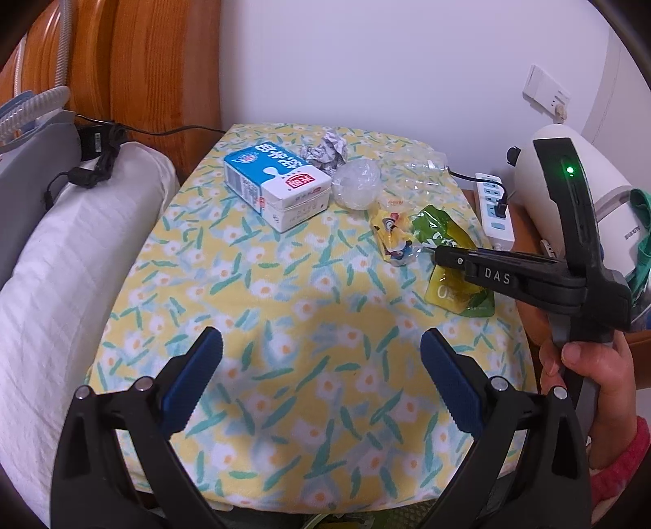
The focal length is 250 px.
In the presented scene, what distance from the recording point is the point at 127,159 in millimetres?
221

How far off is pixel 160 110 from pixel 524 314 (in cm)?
58.9

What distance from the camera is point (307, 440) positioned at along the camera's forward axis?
4.98 inches

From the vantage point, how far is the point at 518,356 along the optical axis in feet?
0.56

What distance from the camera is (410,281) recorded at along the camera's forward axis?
0.21 meters

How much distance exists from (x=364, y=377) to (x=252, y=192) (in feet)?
0.62

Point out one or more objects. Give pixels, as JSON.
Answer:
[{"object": "white pillow", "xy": [61, 285]}, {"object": "white appliance", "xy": [604, 169]}]

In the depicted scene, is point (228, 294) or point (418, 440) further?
point (228, 294)

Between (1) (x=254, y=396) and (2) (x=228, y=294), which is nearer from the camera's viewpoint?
(1) (x=254, y=396)

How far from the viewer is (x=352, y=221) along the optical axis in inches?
10.09

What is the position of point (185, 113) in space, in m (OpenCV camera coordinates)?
(-0.189, -0.211, 0.264)

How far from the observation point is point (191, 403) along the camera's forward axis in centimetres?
7.2

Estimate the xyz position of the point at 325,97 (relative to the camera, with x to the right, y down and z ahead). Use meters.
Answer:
(0.009, -0.314, 0.397)

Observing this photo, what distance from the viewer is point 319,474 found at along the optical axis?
0.368 feet

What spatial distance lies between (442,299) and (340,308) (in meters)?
0.09

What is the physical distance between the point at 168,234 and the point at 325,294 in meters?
0.16

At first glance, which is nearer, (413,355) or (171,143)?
(413,355)

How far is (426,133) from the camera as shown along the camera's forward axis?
44.5cm
